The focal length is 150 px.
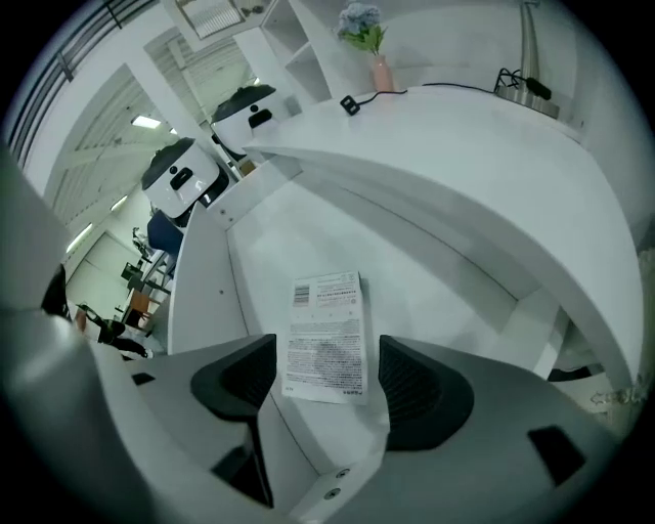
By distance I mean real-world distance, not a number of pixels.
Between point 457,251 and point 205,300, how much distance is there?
0.317m

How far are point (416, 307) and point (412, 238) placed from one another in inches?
3.44

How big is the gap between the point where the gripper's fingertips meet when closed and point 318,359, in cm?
4.7

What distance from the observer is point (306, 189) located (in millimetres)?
337

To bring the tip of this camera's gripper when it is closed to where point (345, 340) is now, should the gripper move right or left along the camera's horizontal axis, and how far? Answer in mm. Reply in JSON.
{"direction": "right", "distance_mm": 25}

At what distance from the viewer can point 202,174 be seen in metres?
0.781

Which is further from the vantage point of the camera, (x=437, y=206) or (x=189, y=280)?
(x=189, y=280)

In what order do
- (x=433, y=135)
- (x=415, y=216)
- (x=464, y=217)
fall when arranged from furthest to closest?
(x=415, y=216) > (x=433, y=135) > (x=464, y=217)

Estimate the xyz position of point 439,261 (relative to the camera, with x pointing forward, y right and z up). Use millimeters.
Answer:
(153, 129, 0)

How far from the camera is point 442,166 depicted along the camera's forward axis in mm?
61

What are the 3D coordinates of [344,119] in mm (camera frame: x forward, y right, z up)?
(169, 25, 198)

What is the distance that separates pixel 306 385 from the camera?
0.398ft

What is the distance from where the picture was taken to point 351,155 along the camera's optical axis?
9.6 cm

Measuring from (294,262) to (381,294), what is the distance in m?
0.135

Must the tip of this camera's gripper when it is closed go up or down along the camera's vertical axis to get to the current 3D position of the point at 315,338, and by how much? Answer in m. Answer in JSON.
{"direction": "down", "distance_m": 0.023}

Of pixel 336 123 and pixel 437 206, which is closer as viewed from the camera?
pixel 437 206

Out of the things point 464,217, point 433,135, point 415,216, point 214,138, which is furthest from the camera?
point 214,138

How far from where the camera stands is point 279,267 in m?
0.239

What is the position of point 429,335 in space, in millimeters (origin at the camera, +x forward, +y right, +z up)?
(122, 98, -70)

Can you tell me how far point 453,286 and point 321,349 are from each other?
0.150 meters

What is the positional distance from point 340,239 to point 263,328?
0.543 ft

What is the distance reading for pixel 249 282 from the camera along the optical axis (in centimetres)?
24.9

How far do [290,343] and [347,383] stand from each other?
70 millimetres

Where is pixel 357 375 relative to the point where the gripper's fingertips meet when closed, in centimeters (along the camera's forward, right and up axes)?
(0.6, 3.4, -4.4)

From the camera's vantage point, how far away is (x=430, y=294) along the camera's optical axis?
141 millimetres

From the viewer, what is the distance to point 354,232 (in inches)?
8.65

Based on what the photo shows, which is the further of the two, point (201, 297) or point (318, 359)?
point (201, 297)
